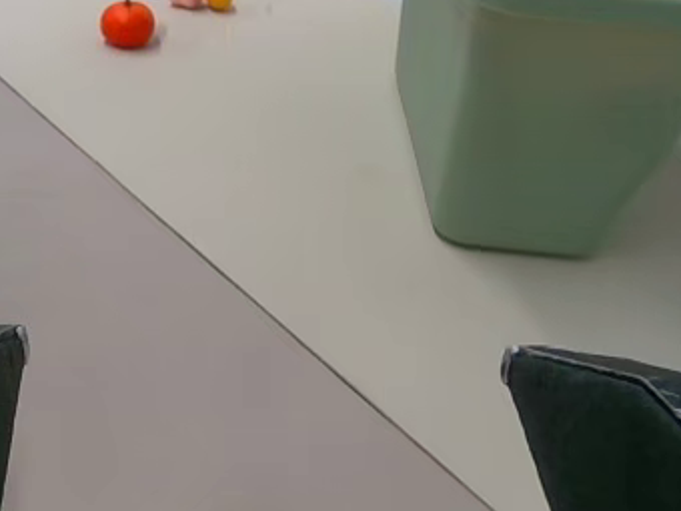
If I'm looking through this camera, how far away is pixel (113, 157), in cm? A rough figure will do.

Somewhere near 49cm.

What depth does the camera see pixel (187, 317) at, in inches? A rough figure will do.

Its depth is about 15in.

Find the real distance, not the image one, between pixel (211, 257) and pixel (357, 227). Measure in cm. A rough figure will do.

I'd say 9cm.

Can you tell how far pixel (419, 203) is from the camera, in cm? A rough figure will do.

Somewhere near 50cm.

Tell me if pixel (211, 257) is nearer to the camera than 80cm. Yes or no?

yes

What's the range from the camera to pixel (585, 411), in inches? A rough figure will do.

Roughly 3in from the viewpoint.

